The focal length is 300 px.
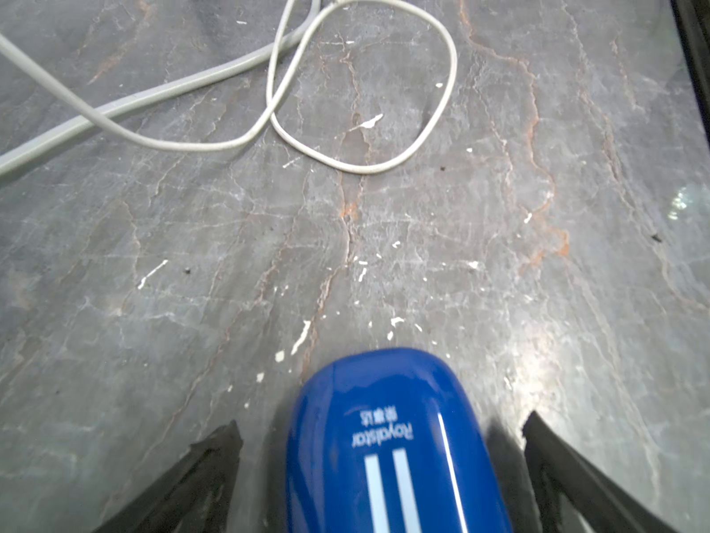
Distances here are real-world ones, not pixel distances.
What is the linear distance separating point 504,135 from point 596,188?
0.055 meters

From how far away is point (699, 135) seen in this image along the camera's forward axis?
6.15 inches

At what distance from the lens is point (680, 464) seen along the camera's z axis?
0.293 feet

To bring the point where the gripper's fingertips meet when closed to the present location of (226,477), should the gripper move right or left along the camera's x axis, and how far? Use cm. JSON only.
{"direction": "left", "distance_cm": 4.5}

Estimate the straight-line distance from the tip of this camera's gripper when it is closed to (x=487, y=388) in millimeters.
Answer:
43

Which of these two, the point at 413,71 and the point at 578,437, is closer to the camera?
the point at 578,437

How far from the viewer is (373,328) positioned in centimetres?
11.9

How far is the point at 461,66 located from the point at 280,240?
0.551 ft

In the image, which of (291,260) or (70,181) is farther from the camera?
(70,181)

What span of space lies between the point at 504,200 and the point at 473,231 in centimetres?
2.5

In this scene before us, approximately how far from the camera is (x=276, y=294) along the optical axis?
0.425 feet

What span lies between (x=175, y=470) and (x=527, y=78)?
253mm

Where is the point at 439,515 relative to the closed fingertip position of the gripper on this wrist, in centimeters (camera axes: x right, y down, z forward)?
(1.1, 0.1, -3.0)

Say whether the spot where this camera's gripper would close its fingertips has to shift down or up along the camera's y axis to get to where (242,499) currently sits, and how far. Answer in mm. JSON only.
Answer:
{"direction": "down", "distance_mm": 18}

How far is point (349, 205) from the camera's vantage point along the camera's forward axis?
149 mm

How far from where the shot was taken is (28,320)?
0.133 meters

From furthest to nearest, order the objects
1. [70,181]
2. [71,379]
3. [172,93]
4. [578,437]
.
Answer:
[172,93] → [70,181] → [71,379] → [578,437]

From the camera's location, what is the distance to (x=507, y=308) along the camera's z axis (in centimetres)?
11.9

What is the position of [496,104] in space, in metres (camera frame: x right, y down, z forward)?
(0.088, -0.094, 0.178)

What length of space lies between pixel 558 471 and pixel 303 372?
0.083 meters

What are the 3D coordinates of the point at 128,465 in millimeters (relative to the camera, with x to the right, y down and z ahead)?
(-74, 62, 104)

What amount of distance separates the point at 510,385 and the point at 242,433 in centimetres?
9.6

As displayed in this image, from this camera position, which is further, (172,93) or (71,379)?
(172,93)

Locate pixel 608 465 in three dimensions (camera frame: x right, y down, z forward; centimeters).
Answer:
(8.4, 6.2, 9.1)

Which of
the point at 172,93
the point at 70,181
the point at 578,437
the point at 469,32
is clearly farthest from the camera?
the point at 469,32

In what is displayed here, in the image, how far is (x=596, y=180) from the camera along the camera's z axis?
14.6cm

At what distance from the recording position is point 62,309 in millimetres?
134
